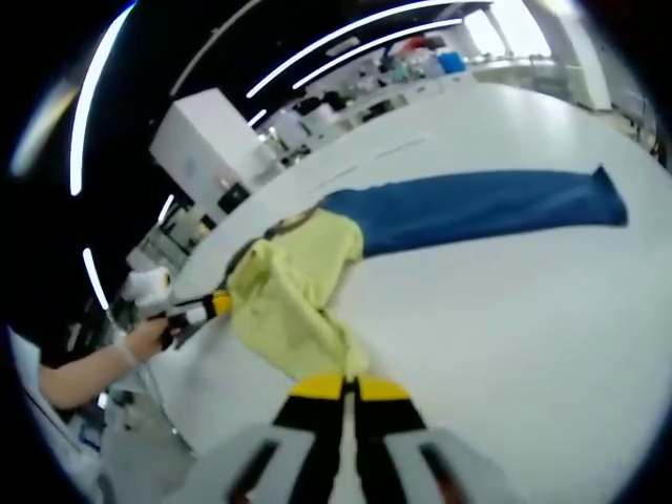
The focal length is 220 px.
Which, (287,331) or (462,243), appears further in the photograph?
(287,331)

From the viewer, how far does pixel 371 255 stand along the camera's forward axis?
233mm

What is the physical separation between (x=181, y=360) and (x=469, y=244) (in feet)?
1.857

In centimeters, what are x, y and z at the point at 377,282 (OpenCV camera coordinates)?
(3.0, 1.2, 20.2)

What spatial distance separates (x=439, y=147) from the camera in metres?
0.314

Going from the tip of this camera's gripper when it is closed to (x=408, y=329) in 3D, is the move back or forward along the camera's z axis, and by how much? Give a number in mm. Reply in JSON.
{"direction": "forward", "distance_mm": 26}

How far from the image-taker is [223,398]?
0.697ft

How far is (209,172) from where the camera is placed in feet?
7.734

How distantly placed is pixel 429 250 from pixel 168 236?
682.8 centimetres

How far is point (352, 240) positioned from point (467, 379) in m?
0.187

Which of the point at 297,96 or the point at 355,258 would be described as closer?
the point at 355,258

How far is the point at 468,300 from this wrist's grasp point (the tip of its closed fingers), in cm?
8.4

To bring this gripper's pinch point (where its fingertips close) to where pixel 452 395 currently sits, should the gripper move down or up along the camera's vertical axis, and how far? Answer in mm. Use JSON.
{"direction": "down", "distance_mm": 19}

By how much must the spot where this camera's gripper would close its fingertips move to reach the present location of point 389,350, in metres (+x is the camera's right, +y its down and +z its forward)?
(0.021, 0.003, 0.024)

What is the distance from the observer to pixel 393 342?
153mm

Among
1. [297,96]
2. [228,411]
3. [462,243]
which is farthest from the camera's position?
[297,96]

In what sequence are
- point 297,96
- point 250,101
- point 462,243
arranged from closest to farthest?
point 462,243
point 250,101
point 297,96

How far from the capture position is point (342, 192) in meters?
0.372

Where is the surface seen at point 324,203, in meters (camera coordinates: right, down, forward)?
(-0.037, -0.122, 0.386)

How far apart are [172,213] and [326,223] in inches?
245.24

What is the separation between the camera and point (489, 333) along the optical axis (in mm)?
115

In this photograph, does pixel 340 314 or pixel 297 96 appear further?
pixel 297 96

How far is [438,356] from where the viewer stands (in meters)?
0.127

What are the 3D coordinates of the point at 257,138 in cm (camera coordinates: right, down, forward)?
(-138.2, -209.0, 282.6)

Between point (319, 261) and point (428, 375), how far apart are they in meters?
0.177

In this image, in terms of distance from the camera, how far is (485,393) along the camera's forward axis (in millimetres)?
93

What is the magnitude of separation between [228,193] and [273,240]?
2494 millimetres
